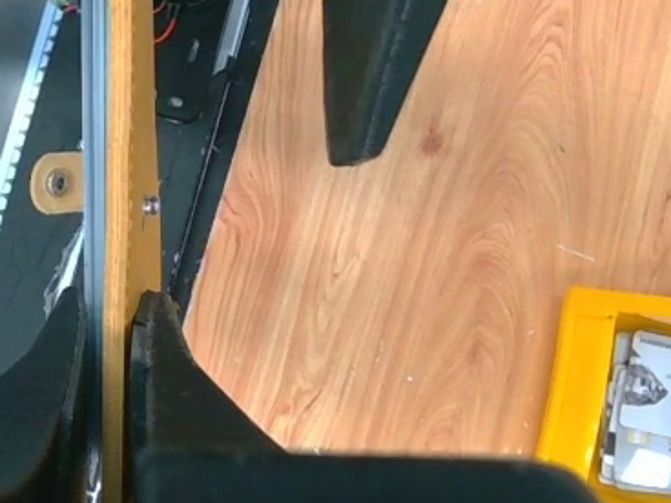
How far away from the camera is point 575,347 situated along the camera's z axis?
471mm

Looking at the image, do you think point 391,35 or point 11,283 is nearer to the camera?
point 391,35

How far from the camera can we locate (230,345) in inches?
19.09

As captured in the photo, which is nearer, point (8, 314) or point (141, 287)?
point (141, 287)

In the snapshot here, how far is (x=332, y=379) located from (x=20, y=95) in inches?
10.52

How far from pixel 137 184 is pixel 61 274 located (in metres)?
0.382

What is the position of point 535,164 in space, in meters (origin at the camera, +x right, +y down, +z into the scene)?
(0.116, -0.053, 0.509)

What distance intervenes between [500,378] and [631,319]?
77 mm

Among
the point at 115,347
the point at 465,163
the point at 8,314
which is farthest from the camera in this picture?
the point at 465,163

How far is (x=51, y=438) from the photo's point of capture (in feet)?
0.251

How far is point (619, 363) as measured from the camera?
49.5cm

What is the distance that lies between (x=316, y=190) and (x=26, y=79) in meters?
0.201

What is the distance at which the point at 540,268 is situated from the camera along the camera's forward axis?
50.6cm

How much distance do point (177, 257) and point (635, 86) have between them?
0.968 feet

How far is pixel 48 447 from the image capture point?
7.4cm

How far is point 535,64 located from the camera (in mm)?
513

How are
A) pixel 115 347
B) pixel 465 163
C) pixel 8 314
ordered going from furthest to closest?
pixel 465 163
pixel 8 314
pixel 115 347

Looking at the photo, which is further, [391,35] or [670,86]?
[670,86]

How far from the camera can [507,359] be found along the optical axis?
50.1cm

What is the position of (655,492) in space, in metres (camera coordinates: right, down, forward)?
(0.171, 0.132, 0.490)

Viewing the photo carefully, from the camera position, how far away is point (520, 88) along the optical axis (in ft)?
1.676

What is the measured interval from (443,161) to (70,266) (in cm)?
23.9

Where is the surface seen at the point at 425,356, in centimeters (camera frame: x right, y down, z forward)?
(5.0, 6.2, 49.6)
